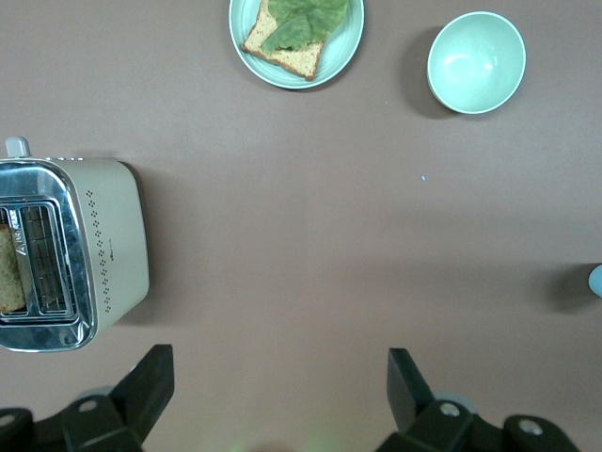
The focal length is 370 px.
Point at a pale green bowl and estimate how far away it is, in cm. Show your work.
Location: (477, 56)
Endpoints: (428, 62), (525, 62)
Apparent span = 525 − 428 = 97 px
True span ≈ 13.2 cm
Distance = focal length × true span / apparent span = 370 × 13.2 / 97 = 50.4 cm
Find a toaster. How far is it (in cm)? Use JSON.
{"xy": [70, 209], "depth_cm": 43.9}
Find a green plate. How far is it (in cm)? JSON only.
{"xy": [341, 46], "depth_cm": 54.6}
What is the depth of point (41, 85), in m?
0.584
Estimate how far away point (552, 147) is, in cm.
57.3
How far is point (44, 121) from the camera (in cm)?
59.5
